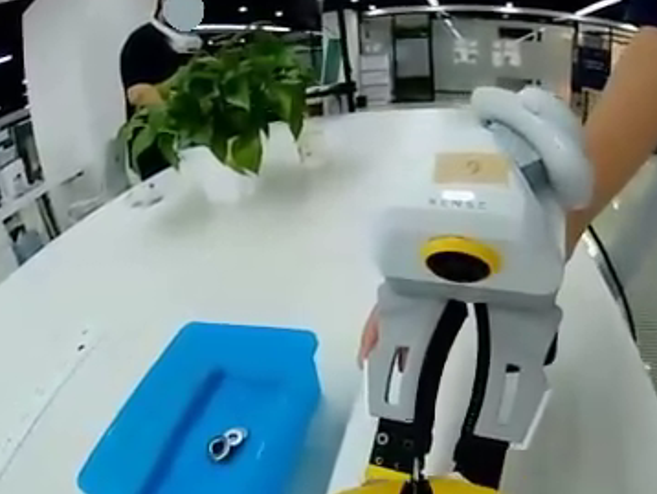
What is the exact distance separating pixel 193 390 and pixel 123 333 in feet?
0.57

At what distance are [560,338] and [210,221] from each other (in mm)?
595

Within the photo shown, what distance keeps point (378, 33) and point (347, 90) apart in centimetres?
472.7

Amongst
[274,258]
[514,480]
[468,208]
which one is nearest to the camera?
[468,208]

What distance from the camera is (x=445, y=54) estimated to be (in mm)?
5491

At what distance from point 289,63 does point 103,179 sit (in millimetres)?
2077

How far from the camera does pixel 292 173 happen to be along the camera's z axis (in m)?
0.88

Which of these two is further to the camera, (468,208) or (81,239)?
(81,239)

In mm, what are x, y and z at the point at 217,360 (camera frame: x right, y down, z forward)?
(-97, 92, 311)

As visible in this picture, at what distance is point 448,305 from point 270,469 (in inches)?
5.41

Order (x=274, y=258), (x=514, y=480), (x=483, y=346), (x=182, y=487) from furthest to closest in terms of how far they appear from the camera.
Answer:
(x=274, y=258) > (x=182, y=487) > (x=514, y=480) > (x=483, y=346)

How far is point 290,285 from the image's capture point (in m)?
0.44

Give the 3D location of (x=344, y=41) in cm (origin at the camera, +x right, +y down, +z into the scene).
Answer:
(2.7, -102.6, 174.4)

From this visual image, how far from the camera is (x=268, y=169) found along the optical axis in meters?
0.96

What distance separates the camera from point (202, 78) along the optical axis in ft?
2.12

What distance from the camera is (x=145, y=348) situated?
37.3 centimetres

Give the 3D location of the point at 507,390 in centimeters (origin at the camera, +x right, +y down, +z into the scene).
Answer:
(7.3, 5.9, 14.0)

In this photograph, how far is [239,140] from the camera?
2.180 feet

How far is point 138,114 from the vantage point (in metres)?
0.70

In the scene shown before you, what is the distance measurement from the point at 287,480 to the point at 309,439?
0.04 metres

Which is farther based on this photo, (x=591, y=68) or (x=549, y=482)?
(x=591, y=68)

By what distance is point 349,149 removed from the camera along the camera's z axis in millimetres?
1043
